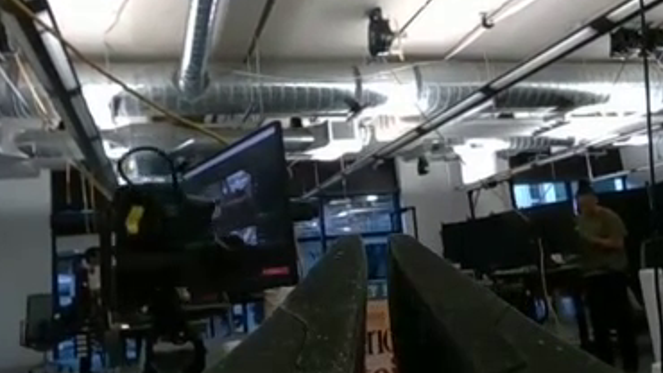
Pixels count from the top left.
### Depth-wise, the surface at (370, 106) or the surface at (162, 11): which comes first?
The surface at (162, 11).

### What's the straight distance from the surface at (162, 11) over to the surface at (246, 67)? Use m.
1.05 m.

### How far back from the lens is the surface at (246, 67)? Use m.
4.71 m.

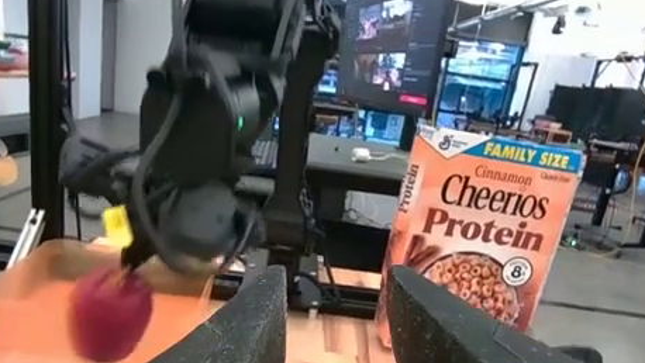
### Depth-wise, the surface at (262, 55) or the surface at (20, 135): which comes first?
The surface at (262, 55).

### What's the straight distance from the surface at (587, 69) over to the surface at (299, 232)? Use m.
5.31 m.

### How far back from the lens is the surface at (579, 253)? Use m.
3.72 m.

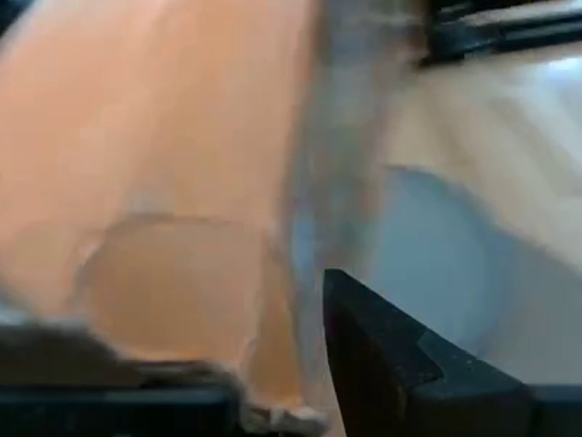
### What's the straight distance from the surface at (473, 84) over to the surface at (394, 395)? Use m.
0.63 m.

### How far back from the lens is the surface at (571, 276)? Use m.
0.36 m.

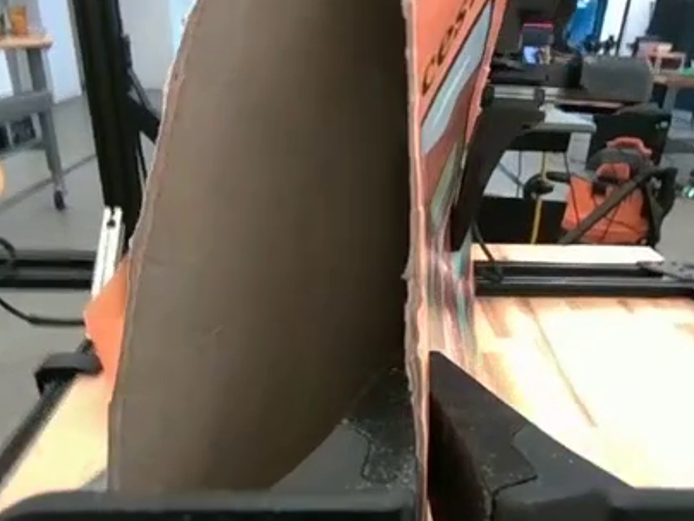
### What's the straight distance from the surface at (59, 202) over to the surface at (559, 471)? Use m.
3.60 m.

### How far back from the lens is the surface at (670, 61)? Use m.
4.50 m.

